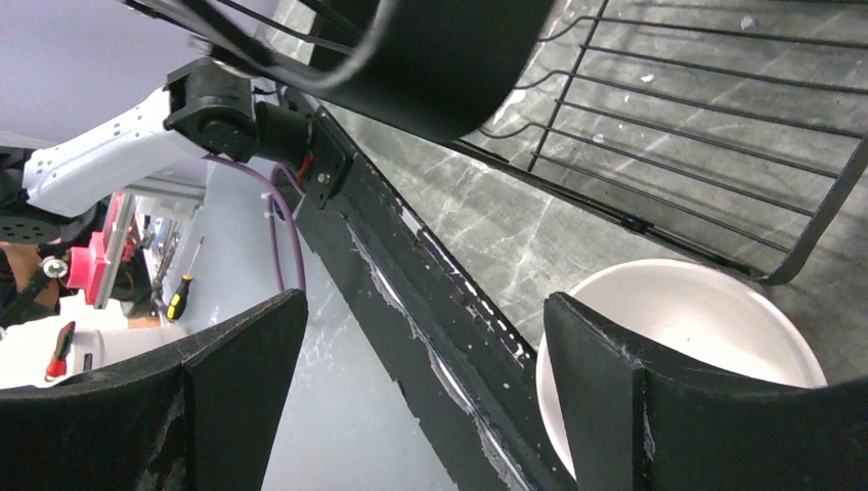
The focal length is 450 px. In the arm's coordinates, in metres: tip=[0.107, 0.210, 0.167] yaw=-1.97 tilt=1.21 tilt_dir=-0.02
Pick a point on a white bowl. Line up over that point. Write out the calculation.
White bowl: pixel (670, 299)
Where the gripper would land: (623, 309)
Gap right in the image ≈ 0.036 m
Gap up in the image ≈ 0.003 m
Image right, in the arm's axes = (cos(yaw), sin(yaw)) = (cos(-1.97), sin(-1.97)) = (-0.389, -0.921)
Image up, in the arm's axes = (-sin(yaw), cos(yaw)) = (0.921, -0.389)
Move = gap right * image right + gap up * image up = 0.036 * (-0.389, -0.921) + 0.003 * (0.921, -0.389) = (-0.011, -0.034) m
Goal = tip + move = (0.107, 0.210) + (-0.011, -0.034) = (0.096, 0.176) m
Length of the move = sqrt((-0.011)^2 + (-0.034)^2) = 0.036 m
Already lined up (within 0.02 m)? 0.036 >= 0.02, so no
